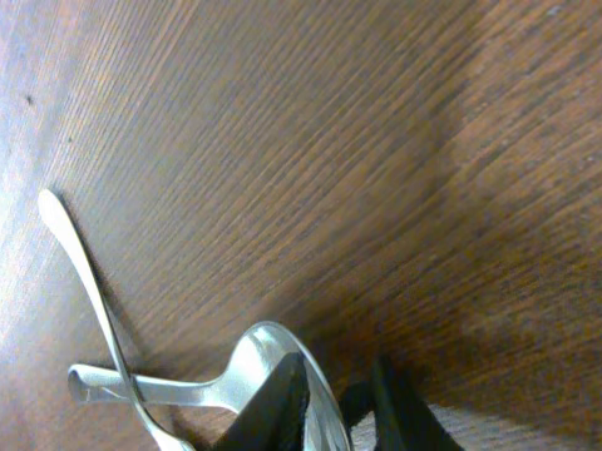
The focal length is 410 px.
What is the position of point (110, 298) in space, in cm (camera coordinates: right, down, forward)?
(-7.9, 3.1, 17.7)

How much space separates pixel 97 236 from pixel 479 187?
15.9 cm

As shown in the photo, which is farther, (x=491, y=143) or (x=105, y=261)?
(x=105, y=261)

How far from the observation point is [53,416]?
23.6 cm

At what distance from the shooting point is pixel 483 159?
76 mm

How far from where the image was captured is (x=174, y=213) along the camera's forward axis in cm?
14.2

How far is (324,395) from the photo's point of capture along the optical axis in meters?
0.105

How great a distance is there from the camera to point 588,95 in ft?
0.209

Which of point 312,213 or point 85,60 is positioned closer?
point 312,213

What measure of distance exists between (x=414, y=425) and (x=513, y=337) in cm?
3.0

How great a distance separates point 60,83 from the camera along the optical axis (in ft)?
0.605

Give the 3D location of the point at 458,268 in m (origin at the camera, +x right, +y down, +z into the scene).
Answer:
(0.032, 0.009, 0.081)

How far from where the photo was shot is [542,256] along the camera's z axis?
0.071 m

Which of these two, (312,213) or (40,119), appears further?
(40,119)

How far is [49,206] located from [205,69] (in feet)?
0.420

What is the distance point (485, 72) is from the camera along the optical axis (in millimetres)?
74
